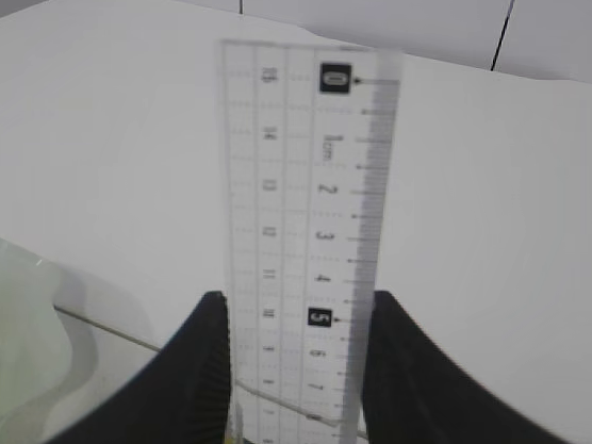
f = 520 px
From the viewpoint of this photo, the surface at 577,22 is 0.67m away.
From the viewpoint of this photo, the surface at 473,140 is 0.57m away.
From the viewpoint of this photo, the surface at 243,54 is 0.08m away.
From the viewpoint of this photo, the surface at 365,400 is 0.11m away.
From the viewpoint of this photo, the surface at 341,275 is 0.10m away.
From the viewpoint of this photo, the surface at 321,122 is 0.09m away.
